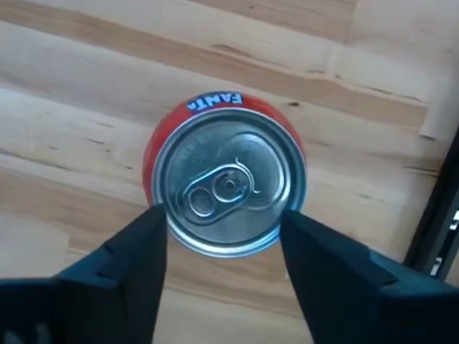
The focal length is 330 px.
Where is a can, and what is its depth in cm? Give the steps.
Pixel: (226, 166)
Edge pixels: (177, 238), (272, 107)
Span in the image = √((272 − 177)² + (238 − 107)²) = 162 px
Physical span ≈ 5.6 cm
Distance = focal length × physical span ÷ span in the image = 330 × 5.6 ÷ 162 = 11.4 cm
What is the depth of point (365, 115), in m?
0.231
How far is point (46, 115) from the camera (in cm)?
22.7
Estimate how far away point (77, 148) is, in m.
0.232
